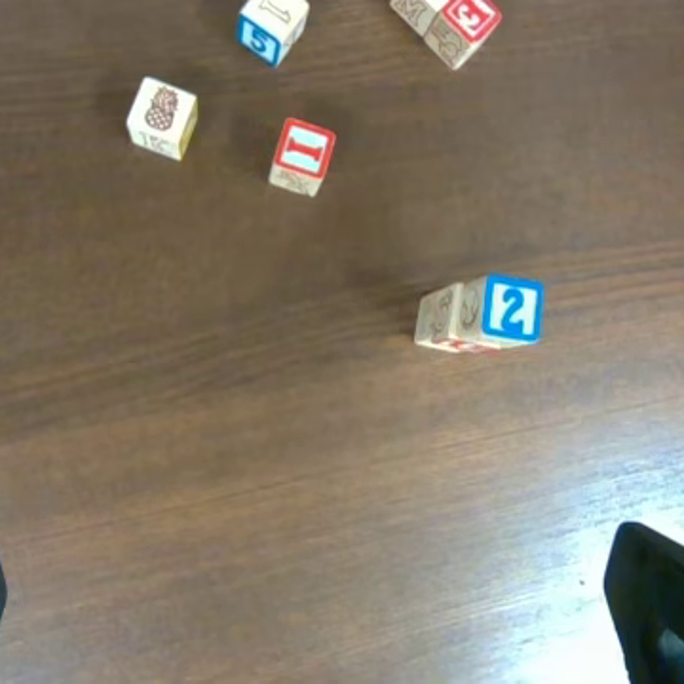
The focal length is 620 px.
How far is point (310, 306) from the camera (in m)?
0.374
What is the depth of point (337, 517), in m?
0.365
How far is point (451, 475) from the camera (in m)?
0.378
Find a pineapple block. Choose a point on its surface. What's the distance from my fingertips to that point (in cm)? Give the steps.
Where the fingertips would meet: at (303, 561), depth ≈ 9.5 cm
Pineapple block: at (162, 120), depth ≈ 34.0 cm
Ahead = object depth − fingertip depth = 34.0 − 9.5 = 24.5 cm
Right of the fingertips ≈ -8.0 cm
Down from the fingertips ≈ -15.7 cm
Straight-line distance = √(ahead² + right² + down²) = √(24.5² + (-8.0)² + (-15.7)²) = 30.2 cm
